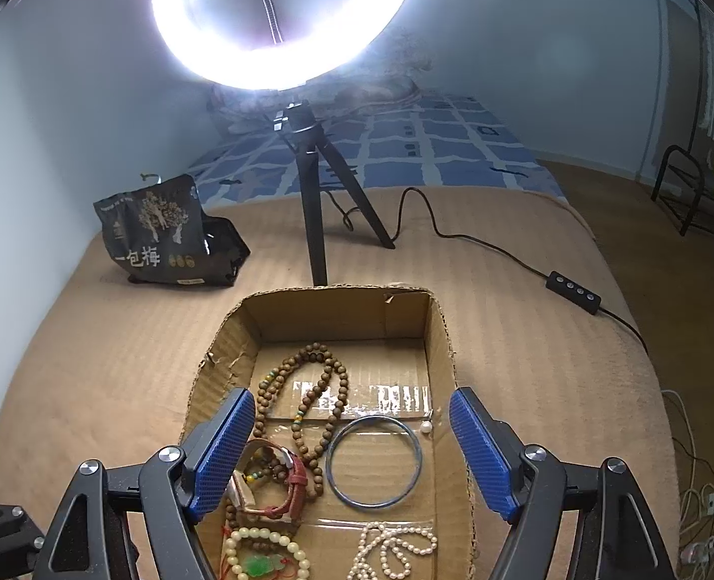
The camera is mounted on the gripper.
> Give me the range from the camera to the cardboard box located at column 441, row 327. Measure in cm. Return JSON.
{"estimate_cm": 21.1}
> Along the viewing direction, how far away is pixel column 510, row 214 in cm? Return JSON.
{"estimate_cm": 40.9}
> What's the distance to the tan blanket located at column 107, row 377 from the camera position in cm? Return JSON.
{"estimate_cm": 28.2}
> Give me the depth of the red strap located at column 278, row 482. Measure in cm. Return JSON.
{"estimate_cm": 19.3}
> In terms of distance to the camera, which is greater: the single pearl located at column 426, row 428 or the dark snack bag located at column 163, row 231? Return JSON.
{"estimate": "dark snack bag"}
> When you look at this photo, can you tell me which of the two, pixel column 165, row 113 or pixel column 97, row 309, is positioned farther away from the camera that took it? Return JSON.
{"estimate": "pixel column 165, row 113"}
